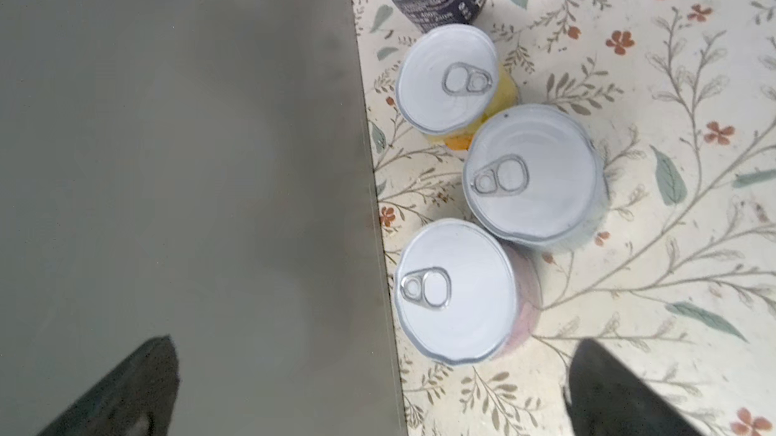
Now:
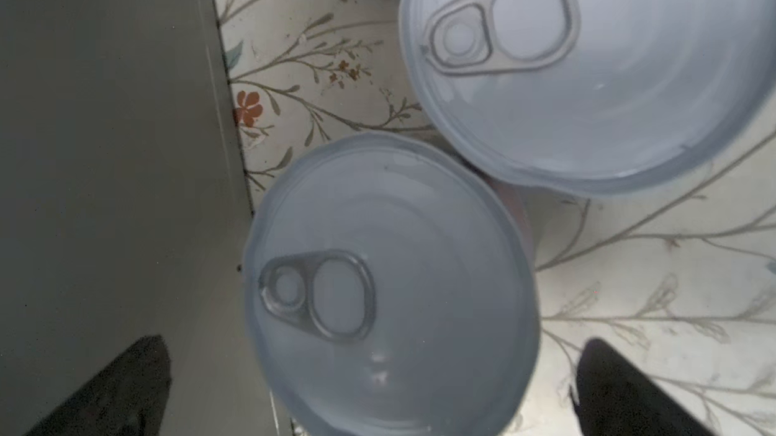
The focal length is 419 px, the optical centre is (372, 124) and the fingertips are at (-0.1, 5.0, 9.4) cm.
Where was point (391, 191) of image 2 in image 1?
[458, 243]
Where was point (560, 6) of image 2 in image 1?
[522, 171]
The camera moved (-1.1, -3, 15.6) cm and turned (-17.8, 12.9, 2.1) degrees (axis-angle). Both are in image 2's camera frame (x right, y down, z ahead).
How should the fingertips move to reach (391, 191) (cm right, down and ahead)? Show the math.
Match in image 1: (458, 243)
Lens distortion: small, but non-square pixels can throw off triangulation
Depth by eye ≈ 10.0 cm
Right of the camera = (x - centre x) × depth / focal length = (391 - 372) × 10.0 / 419 = 0.5 cm
Down from the camera = (y - centre y) × depth / focal length = (191 - 124) × 10.0 / 419 = 1.6 cm
Offset = (right, down, depth) - fingertips = (0.5, 1.6, 10.0) - (-0.1, 5.0, 9.4) = (0.6, -3.4, 0.6) cm
Between the fingers? no
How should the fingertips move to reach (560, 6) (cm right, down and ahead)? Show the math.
Match in image 1: (522, 171)
Lens distortion: small
Corrected for the turn = (522, 171) rotated by (17.8, -12.9, -2.1) degrees = (422, 36)
Shift in x = 422 - 560 = -138 px
Pixels from centre = 422 - 372 = 50 px
Depth = (focal length × move right - pixels from centre × move ahead) / shift = (419 × (-1.1) - 50 × 15.6) / (-138) = (-460.9 - 780) / (-138) = -1240.9 / (-138) = 9.0 cm
Right of the camera = (x - centre x) × depth / focal length = (560 - 372) × 9.0 / 419 = 4.0 cm
Down from the camera = (y - centre y) × depth / focal length = (6 - 124) × 9.0 / 419 = -2.5 cm
Offset = (right, down, depth) - fingertips = (4.0, -2.5, 9.0) - (-0.1, 5.0, 9.4) = (4.1, -7.5, -0.4) cm
Between the fingers? no
